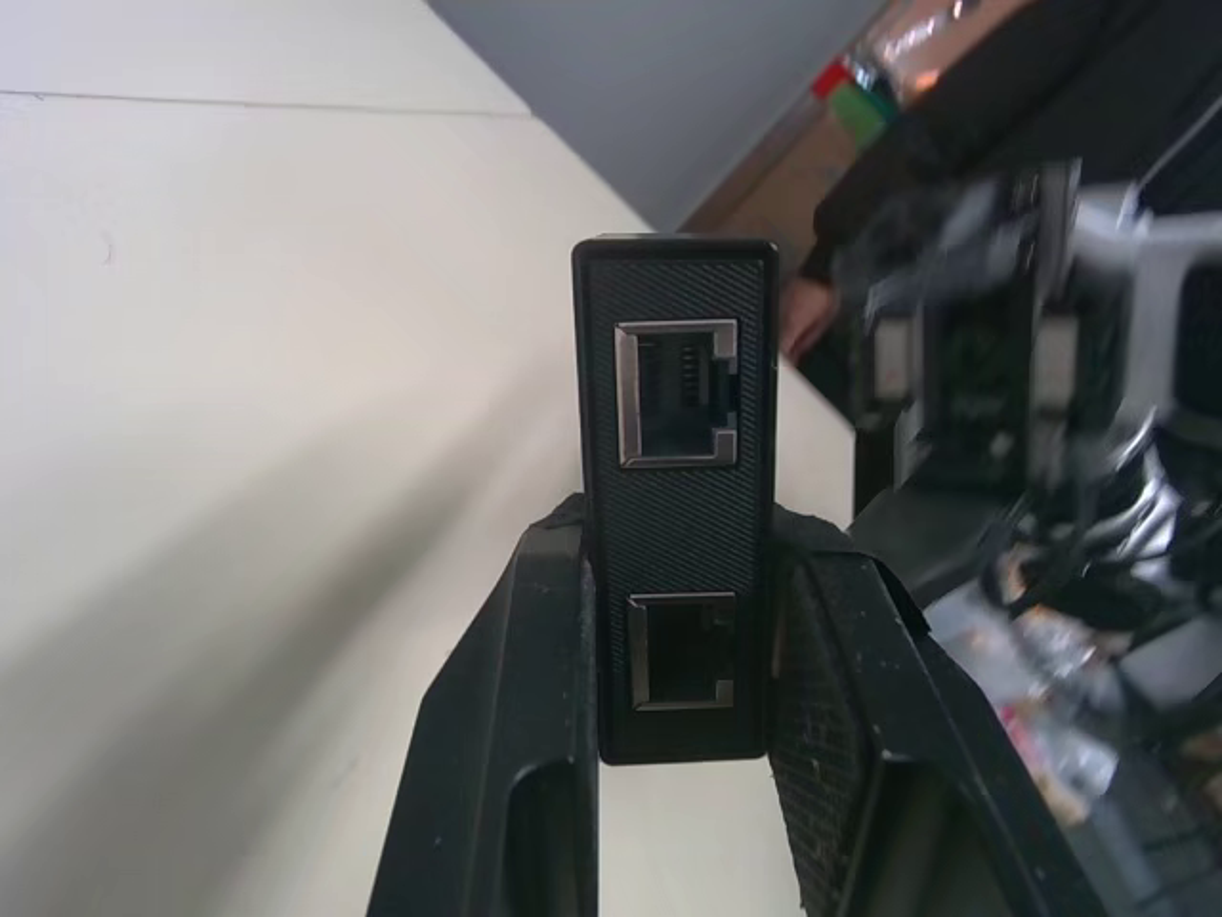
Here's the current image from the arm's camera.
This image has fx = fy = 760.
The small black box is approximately 2 cm in width.
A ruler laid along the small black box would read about 6 cm.
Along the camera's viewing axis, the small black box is 8 cm out.
